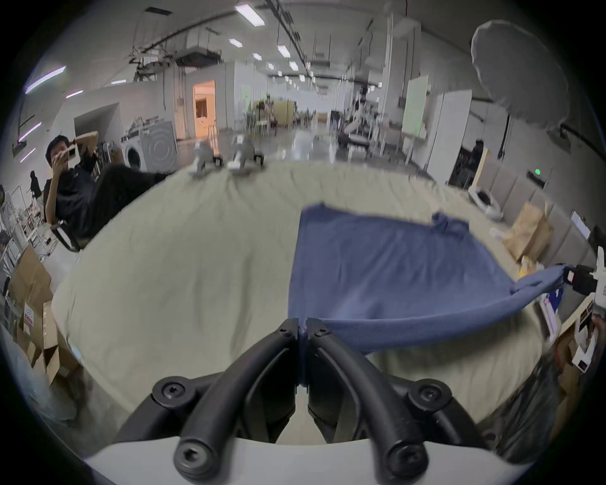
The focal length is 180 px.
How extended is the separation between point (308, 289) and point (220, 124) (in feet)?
24.50

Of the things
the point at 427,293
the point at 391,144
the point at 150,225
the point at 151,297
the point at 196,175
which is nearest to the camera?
the point at 151,297

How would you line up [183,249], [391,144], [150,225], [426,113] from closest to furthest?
[183,249] → [150,225] → [426,113] → [391,144]

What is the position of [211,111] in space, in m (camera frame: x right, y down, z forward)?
(-3.454, -5.005, 4.995)

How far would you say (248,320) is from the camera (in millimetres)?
253

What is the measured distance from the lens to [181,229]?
0.41 meters

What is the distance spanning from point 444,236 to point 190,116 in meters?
8.01

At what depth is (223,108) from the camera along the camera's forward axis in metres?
4.97

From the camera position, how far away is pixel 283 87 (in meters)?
4.82

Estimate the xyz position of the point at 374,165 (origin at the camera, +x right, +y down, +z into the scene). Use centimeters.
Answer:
(129.8, -141.4, 288.2)

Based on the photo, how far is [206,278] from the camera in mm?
304

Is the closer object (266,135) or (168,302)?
(168,302)

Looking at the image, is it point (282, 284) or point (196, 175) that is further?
point (196, 175)

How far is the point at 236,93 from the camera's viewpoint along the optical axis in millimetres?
4647

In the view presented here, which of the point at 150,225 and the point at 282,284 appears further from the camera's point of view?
the point at 150,225

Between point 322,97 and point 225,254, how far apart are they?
23.005 ft

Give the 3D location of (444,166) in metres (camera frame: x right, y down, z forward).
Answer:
(2.342, -1.272, 2.189)

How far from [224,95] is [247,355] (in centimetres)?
763.7

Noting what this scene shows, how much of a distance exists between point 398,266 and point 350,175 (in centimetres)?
56.8

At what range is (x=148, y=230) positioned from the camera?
1.323ft

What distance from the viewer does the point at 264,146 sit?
3681 mm

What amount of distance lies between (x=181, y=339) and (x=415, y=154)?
15.475 ft

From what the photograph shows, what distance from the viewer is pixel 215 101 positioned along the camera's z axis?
4761 mm
